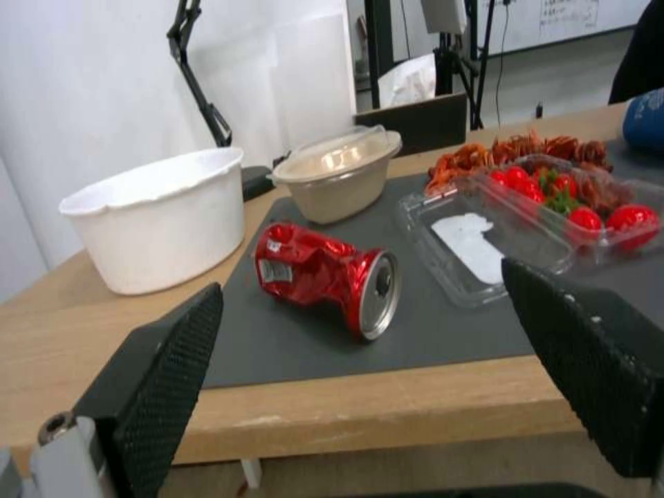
**Question:** Using depth, how far is the lidded beige bowl near (339, 176) from the spot at pixel (137, 239)?
A: 38.2 cm
B: 13.9 cm
C: 23.1 cm
**Answer:** C

**Question:** Between the lidded beige bowl near (339, 176) and the crushed red can near (325, 279), which is at greater depth?
A: the crushed red can
B: the lidded beige bowl
**Answer:** B

**Question:** I need to know which of the spot at pixel (37, 407) and the spot at pixel (541, 40) is farther from the camera.
A: the spot at pixel (37, 407)
B: the spot at pixel (541, 40)
**Answer:** B

**Question:** In this picture, how far from the camera is the spot at pixel (144, 54)?
A: 76.6 cm
B: 118.7 cm
C: 49.4 cm
D: 183.9 cm
**Answer:** A

**Question:** The crushed red can near (325, 279) from the spot at pixel (339, 280), distance?
**Answer:** 1.8 cm.

**Question:** If you measured from the camera, would the spot at pixel (339, 280) or the spot at pixel (137, 239) be closer?
A: the spot at pixel (339, 280)
B: the spot at pixel (137, 239)
**Answer:** A

